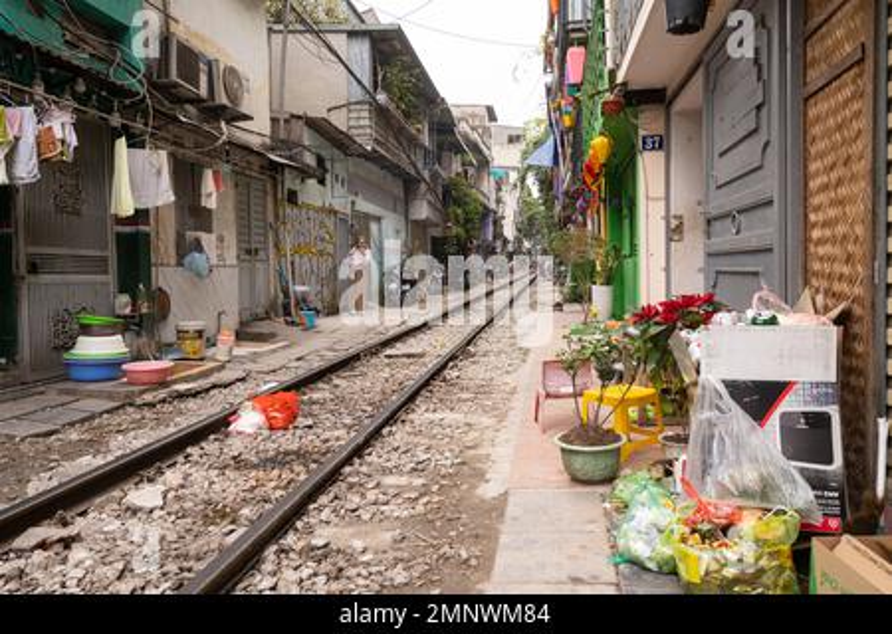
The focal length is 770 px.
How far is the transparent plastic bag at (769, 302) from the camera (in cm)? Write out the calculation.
Endpoints: (751, 303), (792, 309)
True size ≈ 21.6 cm
Apparent size = √((792 - 751)² + (309 - 303)²) = 41 px
Distance from the camera = focal length × true size / apparent size = 770 × 21.6 / 41 = 405.7 cm
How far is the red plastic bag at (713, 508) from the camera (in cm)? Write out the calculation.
Endpoints: (680, 482), (741, 517)
True size ≈ 28.7 cm
Apparent size = √((741 - 680)² + (517 - 482)²) = 70 px
Distance from the camera = focal length × true size / apparent size = 770 × 28.7 / 70 = 315.7 cm
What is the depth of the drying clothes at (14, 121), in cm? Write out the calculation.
Endpoints: (13, 107), (14, 138)
True size ≈ 29.6 cm
Apparent size = √((14 - 13)² + (138 - 107)²) = 31 px
Distance from the camera = focal length × true size / apparent size = 770 × 29.6 / 31 = 735.2 cm
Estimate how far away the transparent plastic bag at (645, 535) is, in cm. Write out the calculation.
Endpoints: (650, 486), (650, 571)
True size ≈ 37.0 cm
Apparent size = 571 - 486 = 85 px
Distance from the camera = focal length × true size / apparent size = 770 × 37.0 / 85 = 335.2 cm
